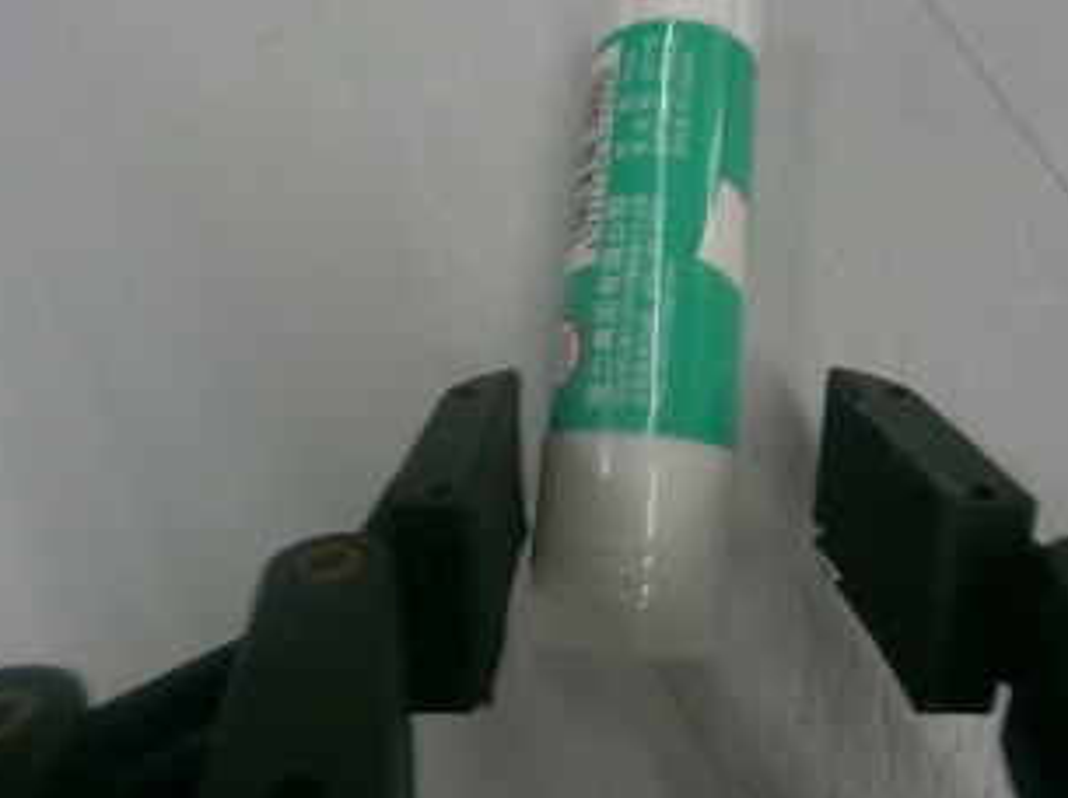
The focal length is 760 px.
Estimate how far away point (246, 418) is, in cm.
12.1
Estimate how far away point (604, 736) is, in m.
0.110
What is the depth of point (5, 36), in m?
0.136
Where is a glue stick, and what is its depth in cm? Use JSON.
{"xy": [649, 299], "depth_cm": 9.5}
